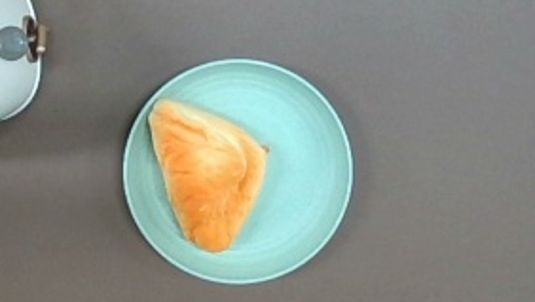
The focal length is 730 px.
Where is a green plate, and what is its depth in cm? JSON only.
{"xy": [319, 162], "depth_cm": 65.1}
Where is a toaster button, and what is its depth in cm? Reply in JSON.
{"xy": [12, 42], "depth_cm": 51.3}
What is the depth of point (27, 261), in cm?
67.0
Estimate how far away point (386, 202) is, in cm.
66.1
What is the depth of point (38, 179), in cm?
66.4
